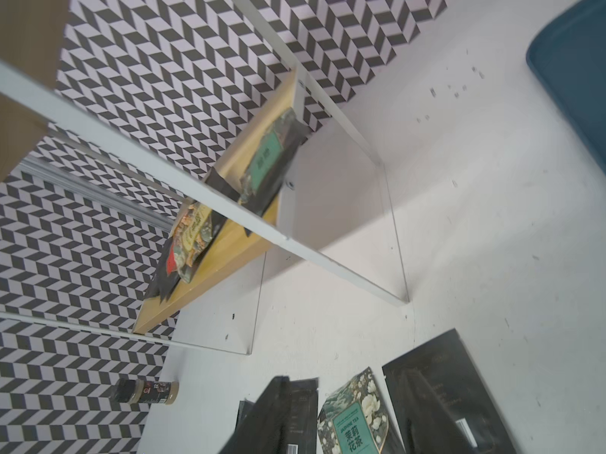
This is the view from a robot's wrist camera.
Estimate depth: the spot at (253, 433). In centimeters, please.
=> 6.2cm
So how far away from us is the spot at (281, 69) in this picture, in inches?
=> 19.8in
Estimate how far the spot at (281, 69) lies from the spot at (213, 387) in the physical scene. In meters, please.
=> 0.543m
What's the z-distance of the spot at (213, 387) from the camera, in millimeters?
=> 418mm
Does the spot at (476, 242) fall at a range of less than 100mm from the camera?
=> No
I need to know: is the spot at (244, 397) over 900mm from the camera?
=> No
